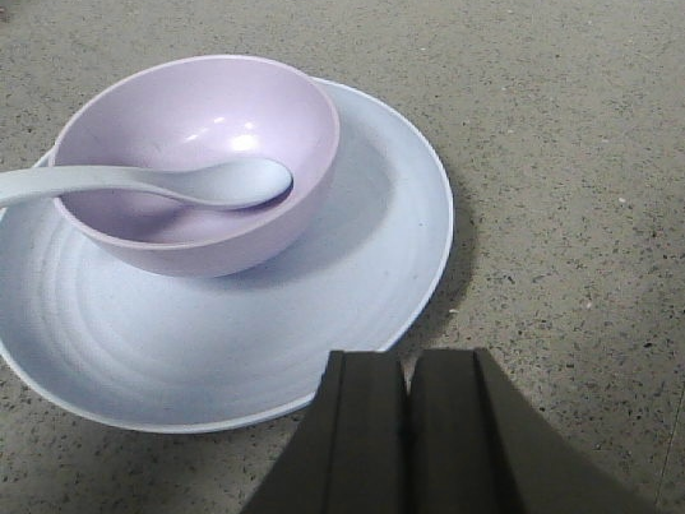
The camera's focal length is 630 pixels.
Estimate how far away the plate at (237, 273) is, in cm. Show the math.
Actual size ≈ 20.8 cm
Edge pixels: (11, 366), (450, 187)
Size in the image = √((450 - 11)² + (366 - 187)²) = 474 px
Depth = focal length × actual size / size in the image = 630 × 20.8 / 474 = 27.6 cm
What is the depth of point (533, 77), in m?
0.43
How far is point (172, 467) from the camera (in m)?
0.26
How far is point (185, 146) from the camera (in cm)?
35.2
